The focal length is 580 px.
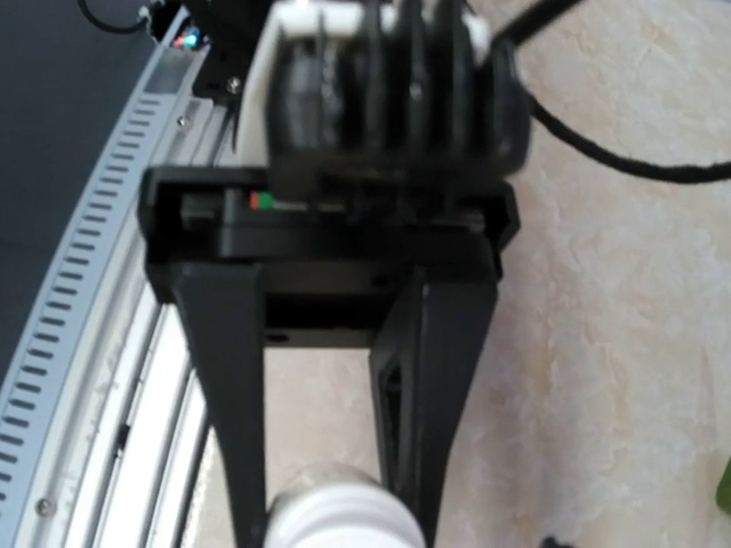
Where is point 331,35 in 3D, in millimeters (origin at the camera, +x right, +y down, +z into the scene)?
(-3, -29, 67)

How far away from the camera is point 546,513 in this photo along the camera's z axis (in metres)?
0.299

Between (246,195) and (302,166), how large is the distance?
69 millimetres

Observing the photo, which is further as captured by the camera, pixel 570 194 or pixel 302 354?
pixel 570 194

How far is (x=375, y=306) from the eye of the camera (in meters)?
0.179

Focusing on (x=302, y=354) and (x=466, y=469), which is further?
(x=302, y=354)

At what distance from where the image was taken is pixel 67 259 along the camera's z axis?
1.170 ft

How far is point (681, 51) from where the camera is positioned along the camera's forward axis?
1.591ft

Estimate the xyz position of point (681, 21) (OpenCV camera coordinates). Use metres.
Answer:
(0.320, -0.252, 0.509)

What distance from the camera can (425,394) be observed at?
13.6 cm

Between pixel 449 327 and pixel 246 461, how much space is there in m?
0.057

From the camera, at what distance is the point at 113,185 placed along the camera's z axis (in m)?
0.384

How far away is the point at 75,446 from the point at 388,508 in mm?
257

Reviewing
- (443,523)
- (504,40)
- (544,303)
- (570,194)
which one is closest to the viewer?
(504,40)

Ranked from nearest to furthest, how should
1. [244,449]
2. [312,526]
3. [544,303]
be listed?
[312,526], [244,449], [544,303]

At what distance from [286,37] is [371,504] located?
84 mm

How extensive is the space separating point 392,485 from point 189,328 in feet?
0.231

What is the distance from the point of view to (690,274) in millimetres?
372

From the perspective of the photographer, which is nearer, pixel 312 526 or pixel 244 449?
pixel 312 526

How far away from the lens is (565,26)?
19.21 inches

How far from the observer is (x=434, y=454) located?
0.446ft

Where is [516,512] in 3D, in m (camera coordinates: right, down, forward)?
(0.085, 0.130, 0.299)

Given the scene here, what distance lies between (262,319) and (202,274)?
0.017 metres
